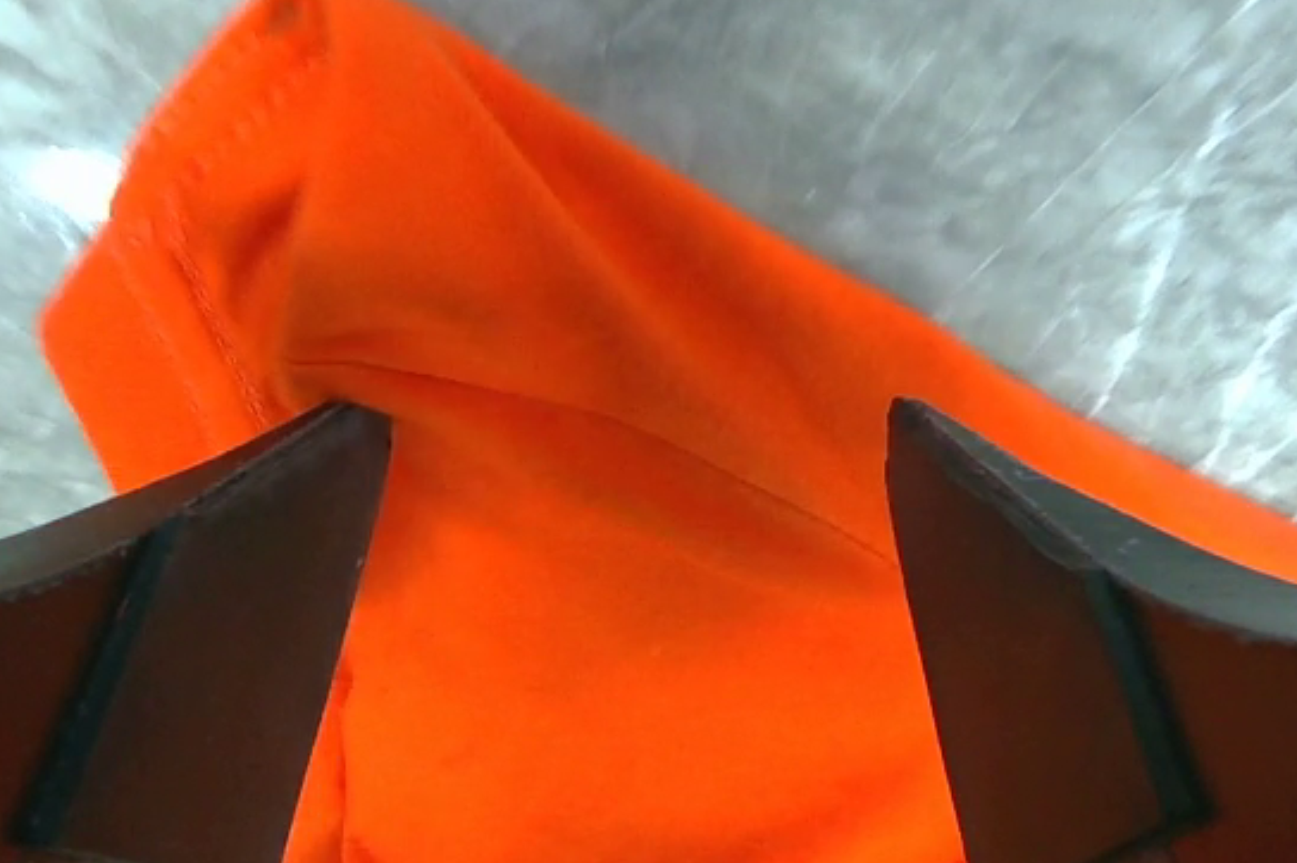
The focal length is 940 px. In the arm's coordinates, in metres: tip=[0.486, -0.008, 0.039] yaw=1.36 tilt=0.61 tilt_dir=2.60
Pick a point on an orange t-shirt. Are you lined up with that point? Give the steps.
Orange t-shirt: pixel (630, 644)
Spot straight below the gripper: (620, 380)
Error right in the picture ≈ 0.002 m
Error up in the picture ≈ -0.058 m
Picture right, in the arm's axes = (cos(yaw), sin(yaw)) = (cos(1.36), sin(1.36)) = (0.209, 0.978)
Picture up, in the arm's axes = (-sin(yaw), cos(yaw)) = (-0.978, 0.209)
Move = error right × picture right + error up × picture up = 0.002 × (0.209, 0.978) + (-0.058) × (-0.978, 0.209) = (0.057, -0.010) m
New position = tip + move = (0.486, -0.008) + (0.057, -0.010) = (0.543, -0.018) m
Length of the move = √(0.057² + (-0.010)²) = 0.058 m
Lined up (within 0.02 m)? 0.058 ≥ 0.02, so no
